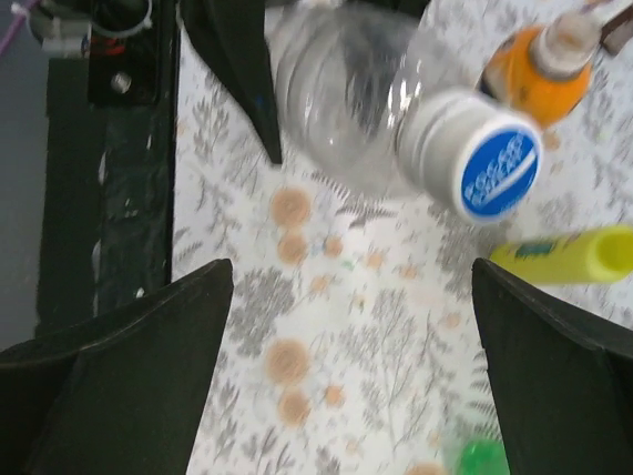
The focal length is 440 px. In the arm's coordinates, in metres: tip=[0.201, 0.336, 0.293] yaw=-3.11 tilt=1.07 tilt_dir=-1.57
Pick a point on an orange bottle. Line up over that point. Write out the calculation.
Orange bottle: at (538, 74)
Spot straight below the gripper: (340, 288)
Offset right in the picture ~ 0.115 m
Offset up in the picture ~ 0.121 m
Picture right, in the arm's axes = (cos(yaw), sin(yaw)) = (cos(-3.11), sin(-3.11)) = (-1.000, -0.032)
Picture up, in the arm's axes = (-sin(yaw), cos(yaw)) = (0.032, -1.000)
Move = offset right * picture right + offset up * picture up = 0.115 * (-1.000, -0.032) + 0.121 * (0.032, -1.000) = (-0.111, -0.125) m
Target = tip + move = (0.201, 0.336) + (-0.111, -0.125) = (0.090, 0.211) m
Distance to move = sqrt((-0.111)**2 + (-0.125)**2) = 0.167 m
Lined up before the move (within 0.02 m)? 0.167 >= 0.02, so no
